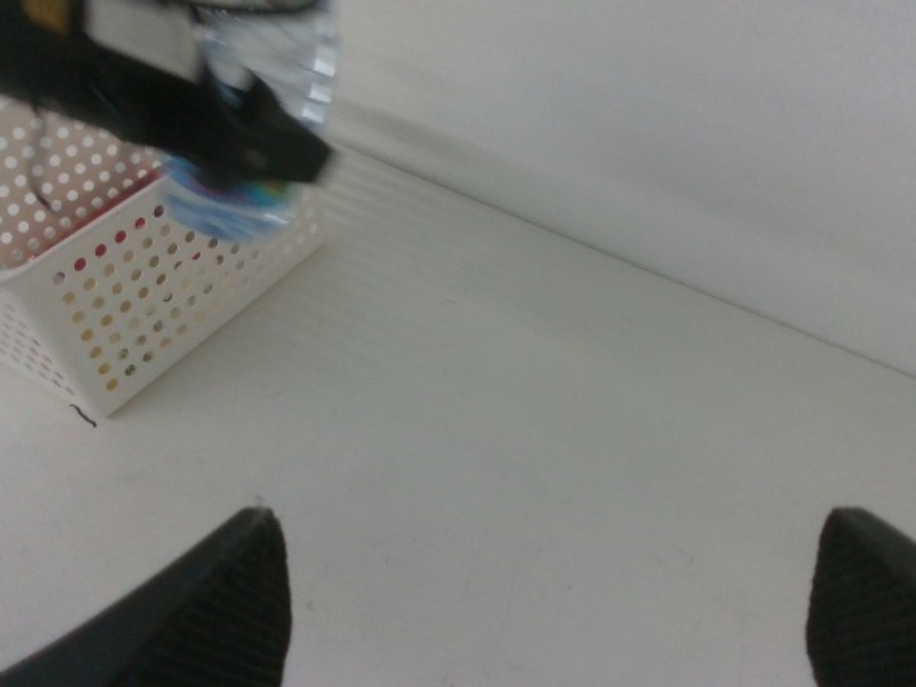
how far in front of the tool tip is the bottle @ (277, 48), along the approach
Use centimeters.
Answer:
31.8 cm
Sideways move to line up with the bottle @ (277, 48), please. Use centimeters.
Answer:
Left by 11.1 cm
